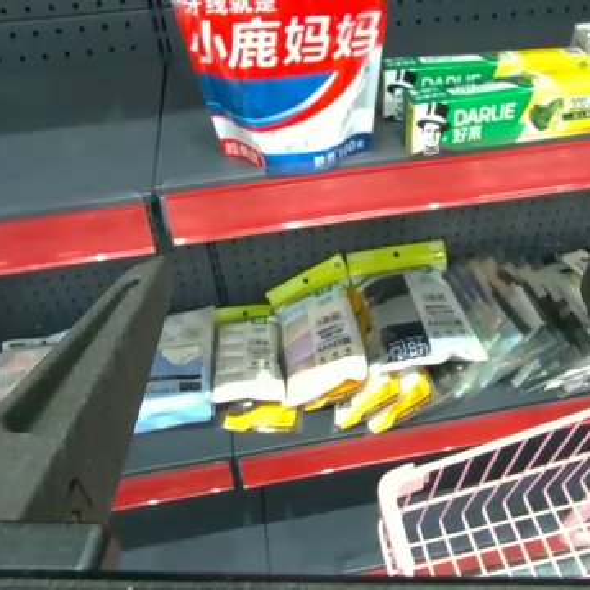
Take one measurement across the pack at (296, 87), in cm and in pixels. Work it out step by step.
True size ≈ 13.1 cm
Edge pixels: (200, 87), (377, 87)
Apparent size = 377 − 200 = 177 px
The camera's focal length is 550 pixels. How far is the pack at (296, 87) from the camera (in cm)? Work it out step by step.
Depth = focal length × true size ÷ apparent size = 550 × 13.1 ÷ 177 = 40.7 cm
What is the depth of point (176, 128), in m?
0.509
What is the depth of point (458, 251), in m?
0.954
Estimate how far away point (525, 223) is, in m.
0.950
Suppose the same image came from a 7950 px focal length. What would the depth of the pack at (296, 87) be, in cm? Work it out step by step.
Depth = focal length × true size ÷ apparent size = 7950 × 13.1 ÷ 177 = 588.4 cm
